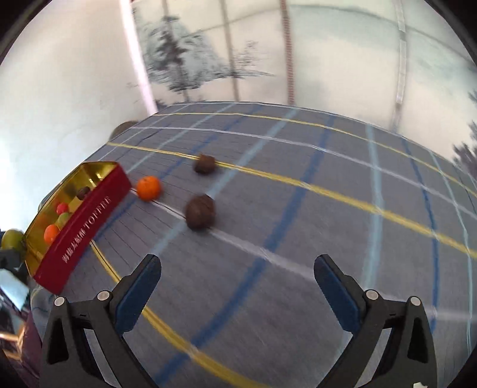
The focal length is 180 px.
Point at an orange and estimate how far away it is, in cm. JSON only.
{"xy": [148, 187], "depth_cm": 23.5}
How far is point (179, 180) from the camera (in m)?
0.272
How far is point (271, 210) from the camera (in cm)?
20.9
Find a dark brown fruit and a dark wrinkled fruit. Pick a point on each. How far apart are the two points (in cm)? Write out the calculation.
Dark brown fruit: at (83, 192), depth ≈ 26.7 cm
Dark wrinkled fruit: at (201, 208), depth ≈ 19.0 cm
Gap in the image plane ≈ 26.7 cm
Depth gap = 26.7 − 19.0 = 7.7 cm
Total distance = √(gap in the image plane² + depth gap²) = √(26.7² + 7.7²) = 27.8 cm
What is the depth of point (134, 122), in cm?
145.5
